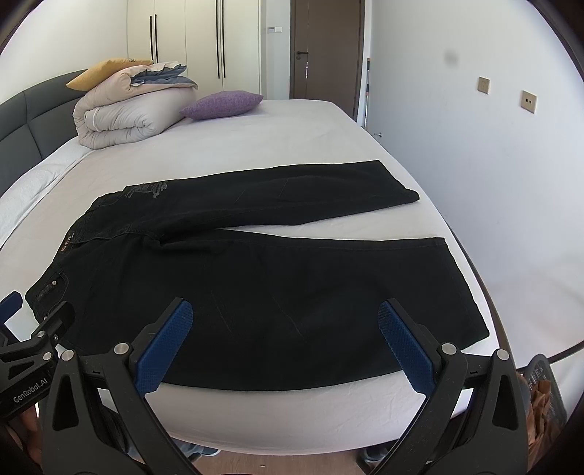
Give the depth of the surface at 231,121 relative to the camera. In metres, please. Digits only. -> 1.127
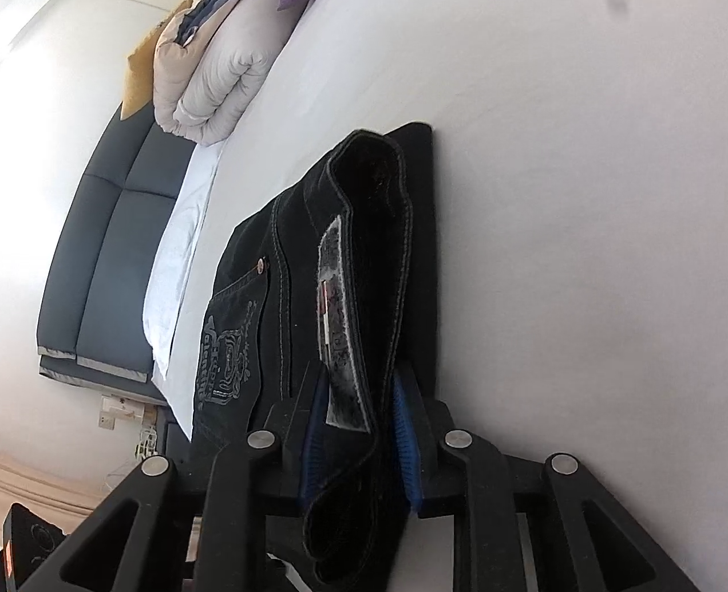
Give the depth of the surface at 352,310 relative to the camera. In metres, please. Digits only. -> 0.112
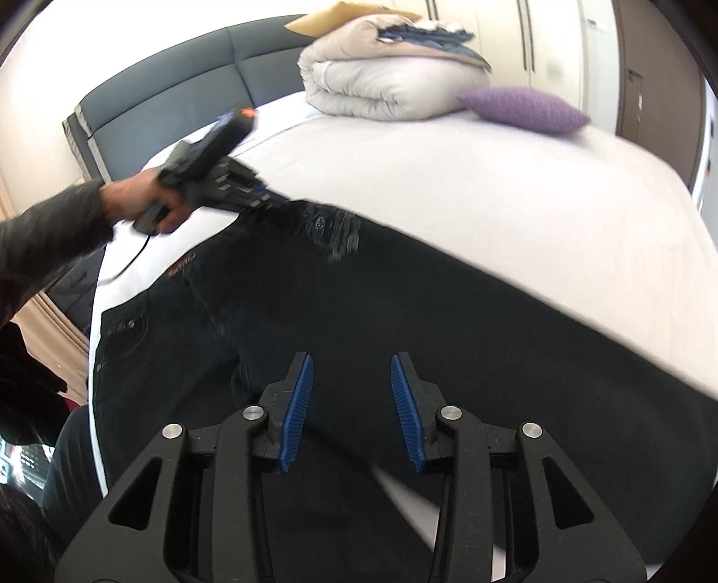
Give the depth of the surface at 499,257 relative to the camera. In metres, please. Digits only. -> 0.286
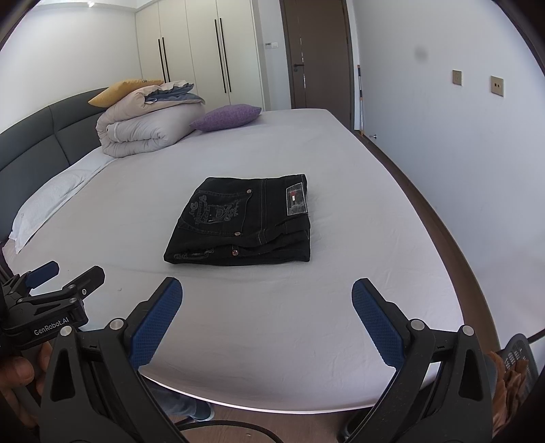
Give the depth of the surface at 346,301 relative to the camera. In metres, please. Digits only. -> 0.249
